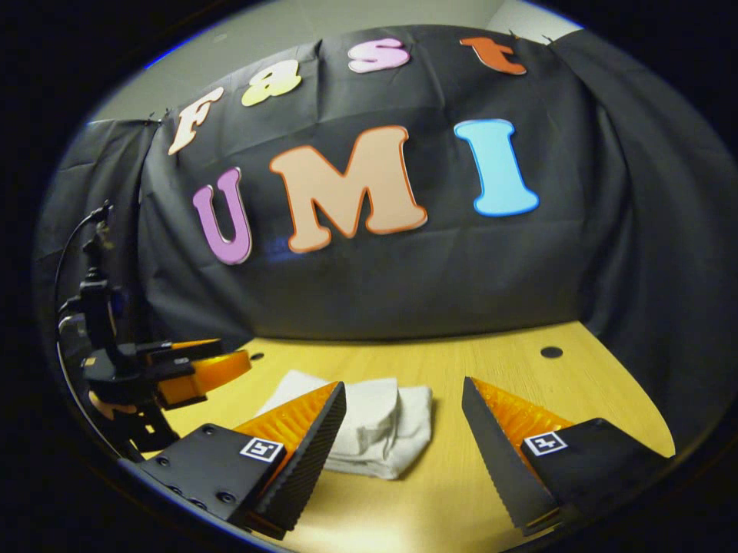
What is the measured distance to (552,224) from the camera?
47.7 centimetres

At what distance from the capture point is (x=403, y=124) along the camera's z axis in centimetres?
52.1

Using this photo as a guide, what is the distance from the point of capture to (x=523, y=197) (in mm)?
490

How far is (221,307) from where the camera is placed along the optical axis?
83.7 cm

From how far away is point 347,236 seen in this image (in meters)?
0.628

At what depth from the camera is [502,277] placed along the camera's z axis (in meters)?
0.541

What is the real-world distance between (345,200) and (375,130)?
0.756 feet

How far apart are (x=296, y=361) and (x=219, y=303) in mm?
448

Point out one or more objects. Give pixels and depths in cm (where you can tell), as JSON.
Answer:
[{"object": "table", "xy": [491, 361], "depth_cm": 46.6}, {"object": "trousers", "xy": [368, 422]}]

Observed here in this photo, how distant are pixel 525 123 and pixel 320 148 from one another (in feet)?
1.875

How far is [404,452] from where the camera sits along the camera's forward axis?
0.267 m

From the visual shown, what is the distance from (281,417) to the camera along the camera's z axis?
99 millimetres

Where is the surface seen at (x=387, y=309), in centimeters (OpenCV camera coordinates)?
(4.8, 10.0, 65.7)

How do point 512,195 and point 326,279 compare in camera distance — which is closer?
point 512,195

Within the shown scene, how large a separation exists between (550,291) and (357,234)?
53.7cm

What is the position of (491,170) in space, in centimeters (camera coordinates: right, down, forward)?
(29.2, -30.1, 50.0)

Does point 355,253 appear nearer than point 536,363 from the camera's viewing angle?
No

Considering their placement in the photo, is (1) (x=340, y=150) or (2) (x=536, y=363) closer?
(2) (x=536, y=363)
